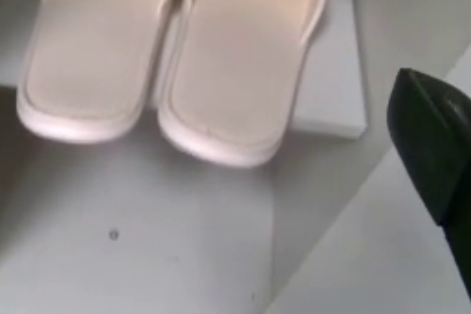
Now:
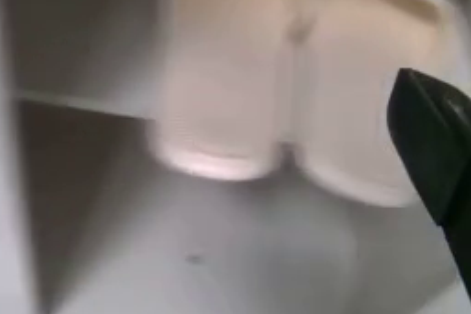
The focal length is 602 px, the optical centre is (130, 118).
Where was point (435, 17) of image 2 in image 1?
out of view
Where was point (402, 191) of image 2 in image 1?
[261, 154]
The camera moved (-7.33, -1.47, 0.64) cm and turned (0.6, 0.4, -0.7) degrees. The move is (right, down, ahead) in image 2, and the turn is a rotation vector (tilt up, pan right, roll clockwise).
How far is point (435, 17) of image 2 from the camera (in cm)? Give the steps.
In image 1: out of view, so can't triangulate
Depth ~ 36.0 cm
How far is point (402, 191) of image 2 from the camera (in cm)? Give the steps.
In image 1: (261, 154)
Lens distortion: small
Without the rotation = (261, 154) rotated by (-0.6, -0.4, 0.7) degrees = (256, 162)
Shift in x = 256 - 402 = -146 px
Pixels from centre = 256 - 130 = 126 px
Depth = (focal length * move right - pixels from centre * move ahead) / shift = (602 * (-7.33) - 126 * 0.64) / (-146) = (-4412.66 - 80.64) / (-146) = -4493.3 / (-146) = 30.8 cm
